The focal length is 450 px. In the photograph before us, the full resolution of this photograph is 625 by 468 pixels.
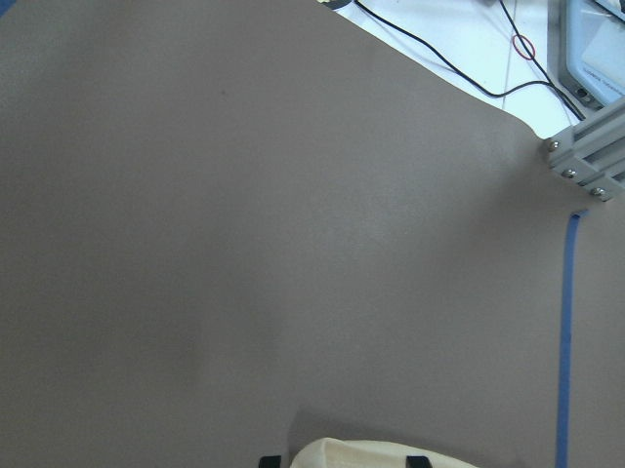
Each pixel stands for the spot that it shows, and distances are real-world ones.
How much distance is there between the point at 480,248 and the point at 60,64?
0.276m

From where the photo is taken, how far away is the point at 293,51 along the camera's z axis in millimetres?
305

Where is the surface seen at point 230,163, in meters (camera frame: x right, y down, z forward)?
(-0.046, -0.042, 0.256)

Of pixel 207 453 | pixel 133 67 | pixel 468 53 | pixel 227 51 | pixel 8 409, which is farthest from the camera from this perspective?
pixel 468 53

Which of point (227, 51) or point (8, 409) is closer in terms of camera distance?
point (8, 409)

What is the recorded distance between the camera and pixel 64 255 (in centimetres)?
20.5

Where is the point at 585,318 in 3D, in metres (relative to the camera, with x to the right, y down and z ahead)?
(0.198, 0.059, 0.329)

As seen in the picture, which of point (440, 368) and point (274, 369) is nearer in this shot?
point (274, 369)

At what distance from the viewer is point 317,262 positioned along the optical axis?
10.10 inches

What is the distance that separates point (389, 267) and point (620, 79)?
59.4 cm

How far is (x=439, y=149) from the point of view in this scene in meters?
0.329

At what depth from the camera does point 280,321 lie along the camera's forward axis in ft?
0.774

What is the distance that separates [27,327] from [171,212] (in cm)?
8.1

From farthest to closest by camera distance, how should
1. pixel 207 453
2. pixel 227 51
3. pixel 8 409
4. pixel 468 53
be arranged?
pixel 468 53
pixel 227 51
pixel 207 453
pixel 8 409

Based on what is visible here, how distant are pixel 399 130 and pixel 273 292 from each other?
0.510ft

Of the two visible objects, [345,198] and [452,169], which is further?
[452,169]

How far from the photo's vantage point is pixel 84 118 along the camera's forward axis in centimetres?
23.1

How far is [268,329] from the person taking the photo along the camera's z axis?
0.232 meters

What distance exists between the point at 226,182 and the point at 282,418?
12.7 centimetres

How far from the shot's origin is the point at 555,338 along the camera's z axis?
310 millimetres

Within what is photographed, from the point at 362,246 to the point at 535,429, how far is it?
155mm

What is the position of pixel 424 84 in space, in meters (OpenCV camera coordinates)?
(0.085, -0.117, 0.348)

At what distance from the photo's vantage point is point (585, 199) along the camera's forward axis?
1.230ft
